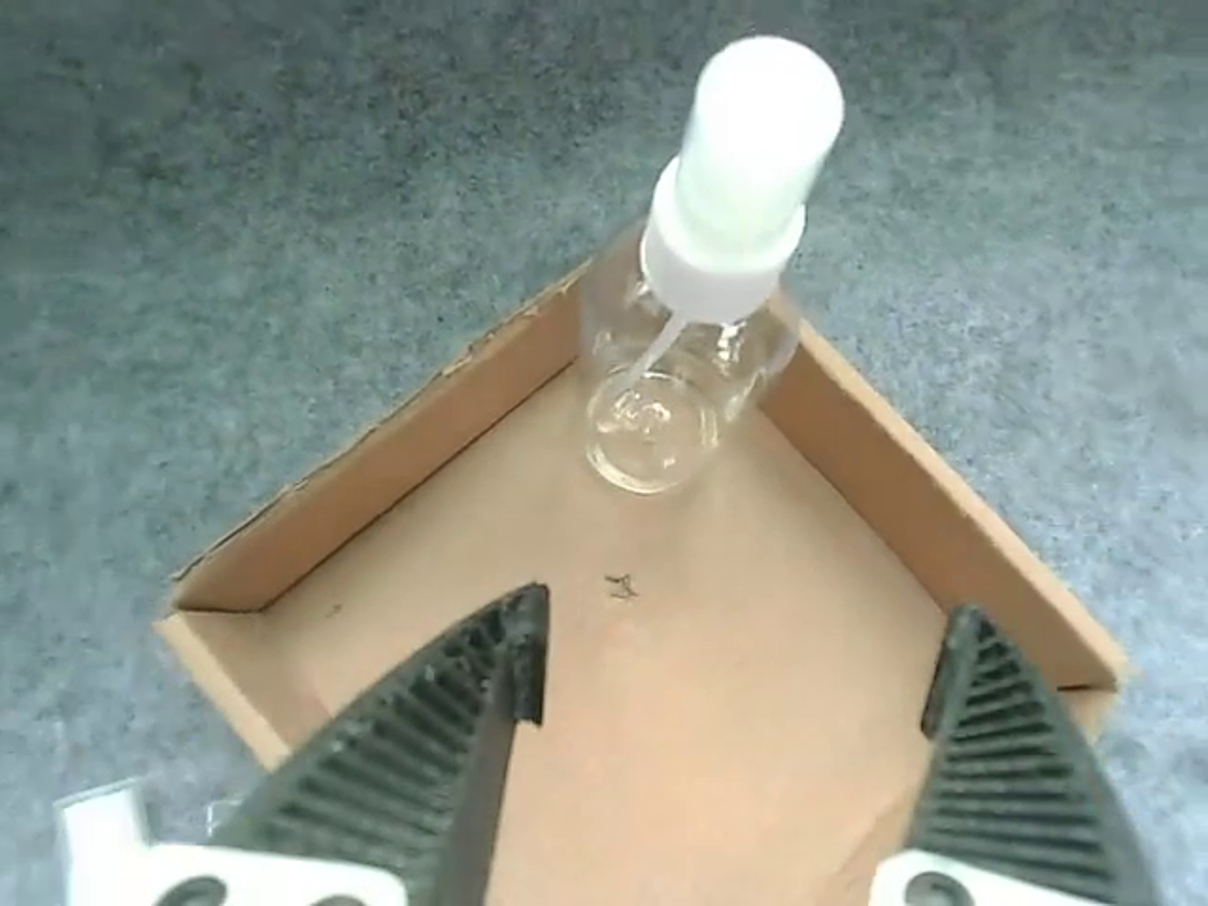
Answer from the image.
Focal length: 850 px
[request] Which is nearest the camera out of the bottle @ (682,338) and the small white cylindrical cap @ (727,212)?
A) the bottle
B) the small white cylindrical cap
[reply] B) the small white cylindrical cap
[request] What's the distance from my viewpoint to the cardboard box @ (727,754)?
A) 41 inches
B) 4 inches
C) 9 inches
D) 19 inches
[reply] C) 9 inches
